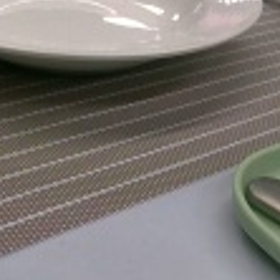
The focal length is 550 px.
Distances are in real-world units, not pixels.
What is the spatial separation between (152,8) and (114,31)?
4.1 cm

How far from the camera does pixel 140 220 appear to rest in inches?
7.91

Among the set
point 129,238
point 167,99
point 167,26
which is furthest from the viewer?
point 167,26

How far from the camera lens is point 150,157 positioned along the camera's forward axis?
0.233m

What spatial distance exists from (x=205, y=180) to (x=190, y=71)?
0.316 feet

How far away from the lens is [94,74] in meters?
0.290

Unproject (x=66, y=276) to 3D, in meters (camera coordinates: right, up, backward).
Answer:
(-0.024, -0.044, -0.176)

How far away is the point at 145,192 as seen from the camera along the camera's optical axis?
0.214m

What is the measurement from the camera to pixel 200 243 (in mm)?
193

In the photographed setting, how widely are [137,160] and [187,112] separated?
49 mm

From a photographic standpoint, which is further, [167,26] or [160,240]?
[167,26]

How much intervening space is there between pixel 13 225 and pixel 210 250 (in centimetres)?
7.0

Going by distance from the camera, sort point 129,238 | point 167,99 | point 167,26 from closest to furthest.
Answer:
point 129,238
point 167,99
point 167,26

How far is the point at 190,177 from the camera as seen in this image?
22.5cm

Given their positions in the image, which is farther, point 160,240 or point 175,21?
point 175,21

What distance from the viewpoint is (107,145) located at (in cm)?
23.9

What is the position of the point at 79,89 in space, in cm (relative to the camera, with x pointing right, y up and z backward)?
(-2.9, 2.4, -27.8)

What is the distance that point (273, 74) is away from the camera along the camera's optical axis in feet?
1.026

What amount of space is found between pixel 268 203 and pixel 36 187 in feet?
0.288

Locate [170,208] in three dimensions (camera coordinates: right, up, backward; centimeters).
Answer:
(1.2, -2.6, -20.8)

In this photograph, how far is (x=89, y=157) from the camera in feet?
0.755

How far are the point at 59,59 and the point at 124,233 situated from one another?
0.269 ft
